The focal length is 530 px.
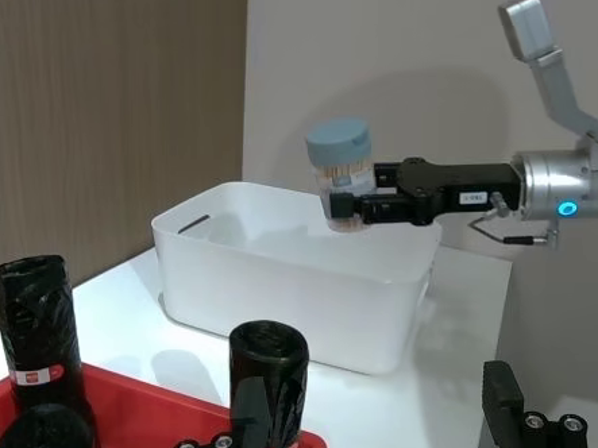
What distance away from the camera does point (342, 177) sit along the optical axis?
40.6cm

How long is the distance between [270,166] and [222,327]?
41.3 cm

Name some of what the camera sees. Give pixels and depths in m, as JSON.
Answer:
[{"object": "white box", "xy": [297, 288], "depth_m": 0.519}]

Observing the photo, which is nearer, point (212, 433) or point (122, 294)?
point (212, 433)

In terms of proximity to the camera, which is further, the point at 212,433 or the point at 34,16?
the point at 34,16

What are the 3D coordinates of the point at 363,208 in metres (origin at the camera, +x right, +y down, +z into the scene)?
(0.048, -0.011, 0.392)

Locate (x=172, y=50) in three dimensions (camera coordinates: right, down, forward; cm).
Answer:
(-16.9, -23.3, 72.8)

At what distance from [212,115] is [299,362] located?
619 millimetres

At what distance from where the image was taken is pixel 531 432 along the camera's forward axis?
148 millimetres

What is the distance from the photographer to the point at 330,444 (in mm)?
457

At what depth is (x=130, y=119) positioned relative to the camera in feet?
2.271

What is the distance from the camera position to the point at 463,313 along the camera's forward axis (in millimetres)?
663

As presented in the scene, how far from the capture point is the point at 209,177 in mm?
885

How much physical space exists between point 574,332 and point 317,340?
1.590ft

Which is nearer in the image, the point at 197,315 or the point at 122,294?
the point at 197,315

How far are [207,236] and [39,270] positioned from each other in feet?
1.081

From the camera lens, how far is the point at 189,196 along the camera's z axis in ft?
2.779

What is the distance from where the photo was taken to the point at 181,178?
2.687ft
